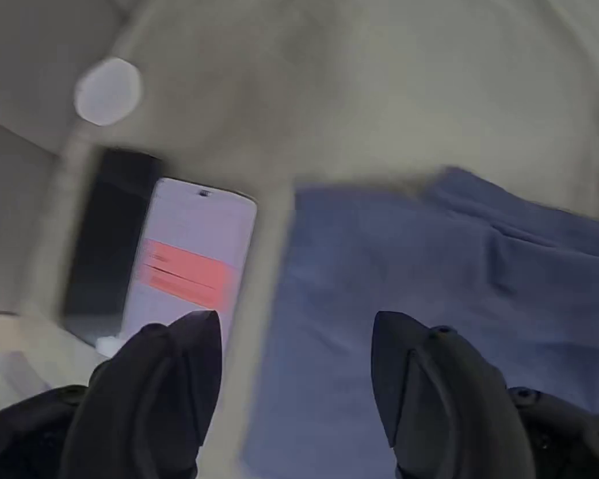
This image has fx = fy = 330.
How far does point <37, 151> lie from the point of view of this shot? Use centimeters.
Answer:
21.8
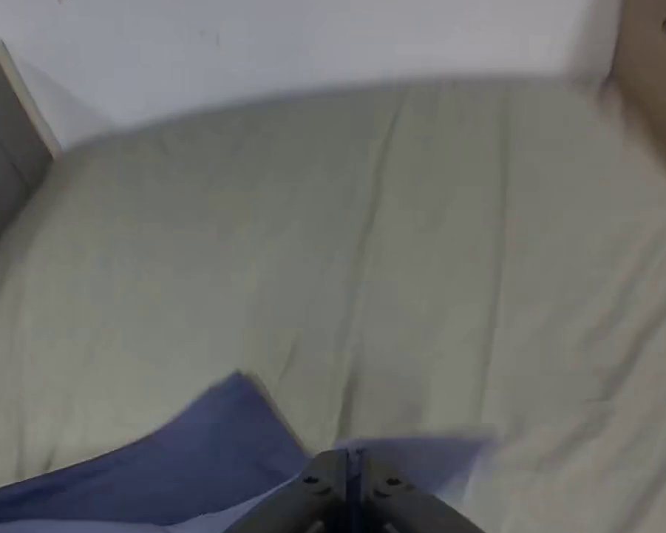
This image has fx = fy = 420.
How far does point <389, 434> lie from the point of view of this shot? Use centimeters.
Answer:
38.5
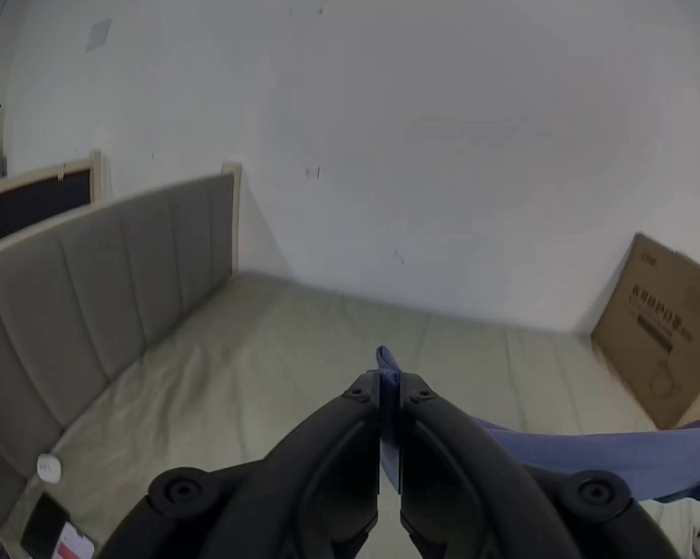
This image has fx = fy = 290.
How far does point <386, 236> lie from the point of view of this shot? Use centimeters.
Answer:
93.4
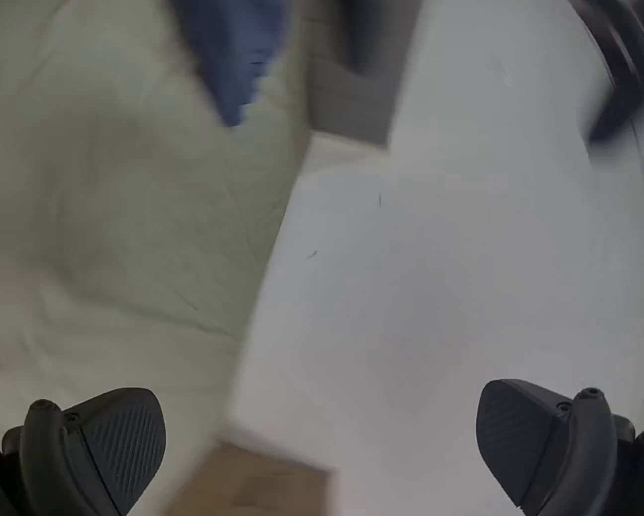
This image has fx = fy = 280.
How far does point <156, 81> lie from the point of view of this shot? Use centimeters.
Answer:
28.4
